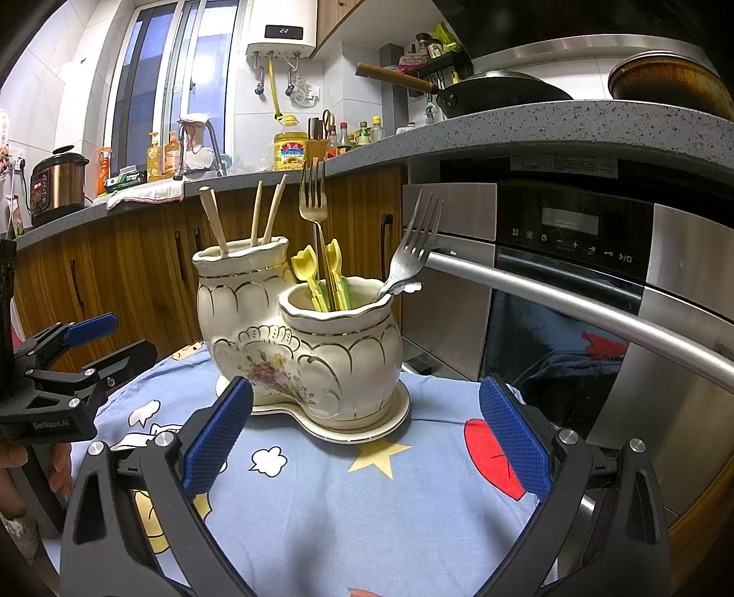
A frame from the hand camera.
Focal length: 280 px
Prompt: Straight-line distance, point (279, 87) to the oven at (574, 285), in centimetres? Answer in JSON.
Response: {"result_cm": 152.4}

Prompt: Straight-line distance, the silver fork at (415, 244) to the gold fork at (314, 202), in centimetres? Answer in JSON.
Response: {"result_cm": 10.9}

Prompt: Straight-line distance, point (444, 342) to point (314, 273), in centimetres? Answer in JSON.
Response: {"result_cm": 29.8}

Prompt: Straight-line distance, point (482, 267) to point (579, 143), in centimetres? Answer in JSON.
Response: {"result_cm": 17.7}

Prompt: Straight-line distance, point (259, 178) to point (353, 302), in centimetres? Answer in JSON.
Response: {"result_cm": 68.7}

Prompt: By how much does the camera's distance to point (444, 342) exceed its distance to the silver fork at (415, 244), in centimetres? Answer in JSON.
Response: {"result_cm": 25.6}

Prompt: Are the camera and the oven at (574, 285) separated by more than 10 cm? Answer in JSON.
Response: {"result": true}

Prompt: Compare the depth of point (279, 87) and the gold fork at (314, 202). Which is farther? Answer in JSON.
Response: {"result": "point (279, 87)"}

